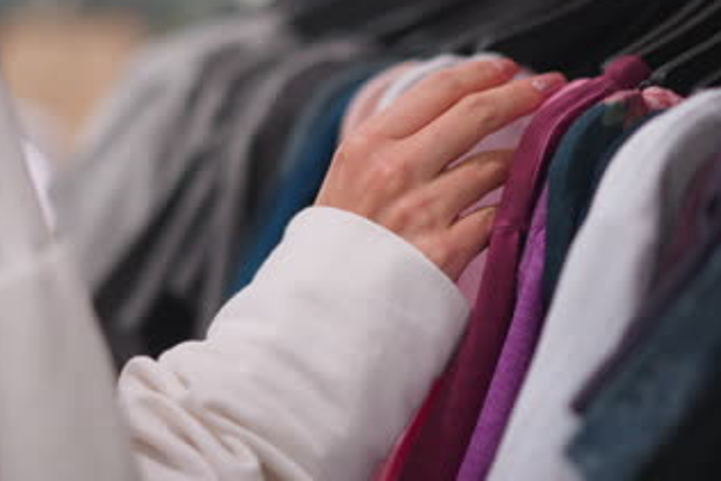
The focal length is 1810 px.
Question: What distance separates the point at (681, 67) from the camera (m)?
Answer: 1.09 m

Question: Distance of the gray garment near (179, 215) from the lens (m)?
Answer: 1.51 m

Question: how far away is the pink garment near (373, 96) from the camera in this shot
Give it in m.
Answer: 1.25 m

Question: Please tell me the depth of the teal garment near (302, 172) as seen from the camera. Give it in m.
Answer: 1.30 m

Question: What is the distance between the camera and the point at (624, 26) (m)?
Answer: 1.21 m

